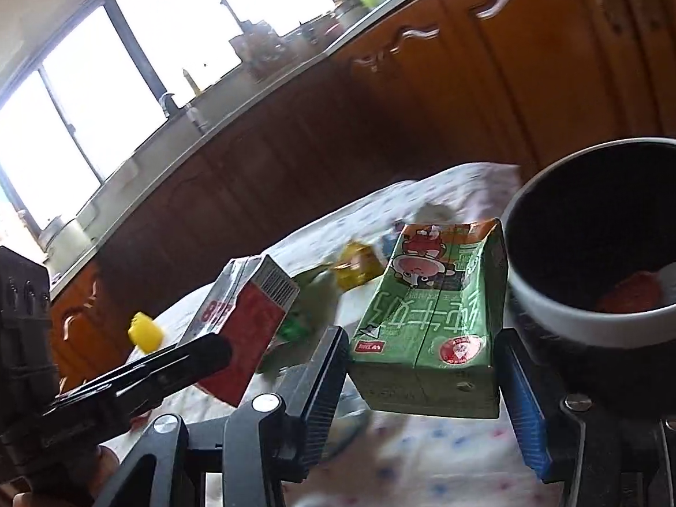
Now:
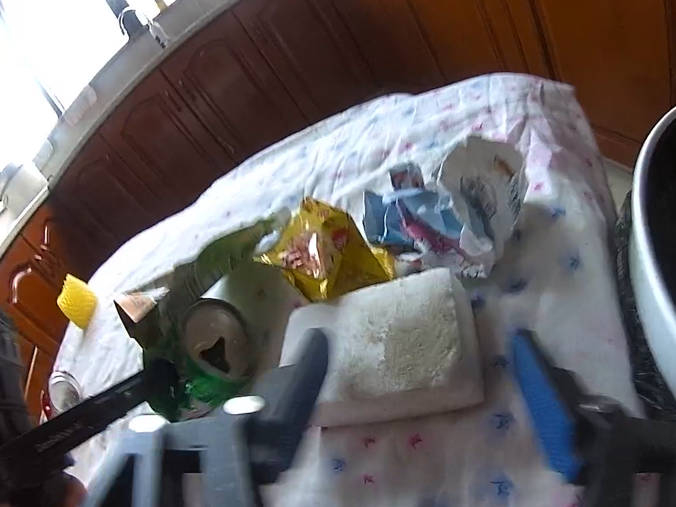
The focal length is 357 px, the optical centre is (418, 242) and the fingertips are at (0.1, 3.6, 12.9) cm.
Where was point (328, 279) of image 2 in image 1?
[363, 274]
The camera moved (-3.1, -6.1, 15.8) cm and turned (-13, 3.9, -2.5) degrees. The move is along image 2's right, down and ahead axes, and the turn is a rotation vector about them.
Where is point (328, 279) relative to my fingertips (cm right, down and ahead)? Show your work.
In image 1: (363, 274)
Lens distortion: small
With the camera's turn undone = (363, 274) rotated by (13, -3.9, 2.5) degrees = (338, 189)
Shift in y = 189 - 279 = -90 px
Pixels from centre = 189 - 242 = -53 px
Depth = (focal length * move down - pixels from centre * move ahead) / shift = (357 * (-6.1) - (-53) * 15.8) / (-90) = (-2177.7 - (-837.4)) / (-90) = -1340.3 / (-90) = 14.9 cm
Right of the camera: about -3.9 cm
Down from the camera: about 1.6 cm
Offset = (right, down, depth) - fingertips = (-3.9, 1.6, 14.9) - (0.1, 3.6, 12.9) = (-4.0, -2.0, 2.0) cm
If I closed now, would that point be between the fingertips? no
